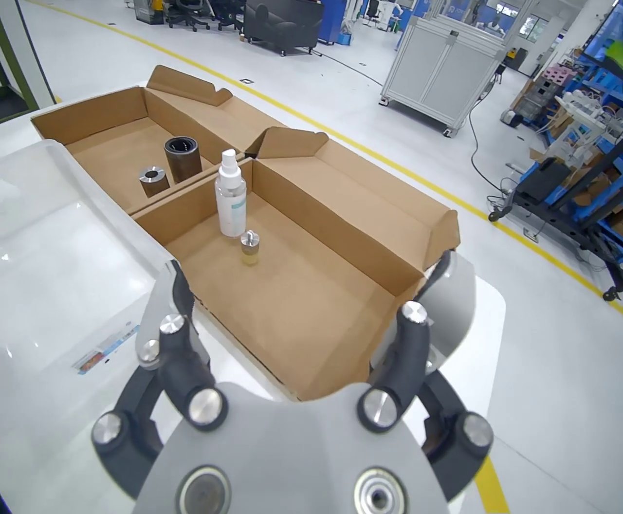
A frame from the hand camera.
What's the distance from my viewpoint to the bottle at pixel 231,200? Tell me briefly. 1.0 feet, roughly.
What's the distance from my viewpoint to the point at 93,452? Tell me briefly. 0.7 feet, roughly.
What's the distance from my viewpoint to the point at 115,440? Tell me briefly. 0.2 feet, roughly.
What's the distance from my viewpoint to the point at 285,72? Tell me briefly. 9.3 feet, roughly.
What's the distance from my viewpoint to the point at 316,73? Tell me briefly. 10.1 feet, roughly.
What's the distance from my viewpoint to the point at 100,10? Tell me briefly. 11.1 feet, roughly.
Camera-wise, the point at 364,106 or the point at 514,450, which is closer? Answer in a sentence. The point at 514,450 is nearer.
